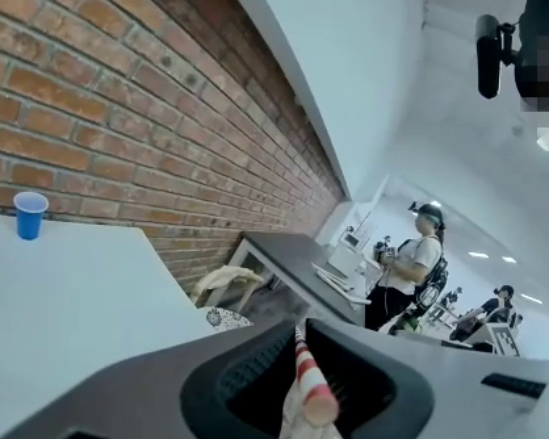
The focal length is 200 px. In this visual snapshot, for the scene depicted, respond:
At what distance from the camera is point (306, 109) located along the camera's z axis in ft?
2.906

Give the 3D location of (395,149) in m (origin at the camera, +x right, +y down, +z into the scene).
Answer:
(1.900, -1.144, 2.737)

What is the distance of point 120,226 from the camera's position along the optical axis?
1.859 ft

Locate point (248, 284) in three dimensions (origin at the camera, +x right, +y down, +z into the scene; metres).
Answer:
(-0.138, 0.340, 1.022)

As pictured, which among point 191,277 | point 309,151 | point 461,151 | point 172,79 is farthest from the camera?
point 461,151

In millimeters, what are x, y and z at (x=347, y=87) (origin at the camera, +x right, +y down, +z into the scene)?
(350, -674, 865)

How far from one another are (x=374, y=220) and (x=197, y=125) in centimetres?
436.3

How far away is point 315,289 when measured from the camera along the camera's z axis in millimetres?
1047

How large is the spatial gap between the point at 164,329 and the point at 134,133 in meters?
0.498

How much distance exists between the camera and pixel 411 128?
259.2 cm

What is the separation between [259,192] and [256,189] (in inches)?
1.56

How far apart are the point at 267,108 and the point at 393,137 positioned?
8.842 feet

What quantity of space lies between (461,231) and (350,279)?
3.431 metres

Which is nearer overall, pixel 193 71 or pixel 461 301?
pixel 193 71

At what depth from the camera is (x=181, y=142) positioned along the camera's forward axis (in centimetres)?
61.1

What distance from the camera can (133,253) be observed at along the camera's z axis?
513 mm

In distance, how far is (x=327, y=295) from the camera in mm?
1059

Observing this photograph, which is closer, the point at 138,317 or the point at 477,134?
the point at 138,317

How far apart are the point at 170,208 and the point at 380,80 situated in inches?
58.21

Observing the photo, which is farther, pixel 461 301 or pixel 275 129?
pixel 461 301

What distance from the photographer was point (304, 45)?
52.4 cm

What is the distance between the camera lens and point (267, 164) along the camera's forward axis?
1.032m

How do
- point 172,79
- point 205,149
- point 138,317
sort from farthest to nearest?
point 205,149 > point 172,79 > point 138,317
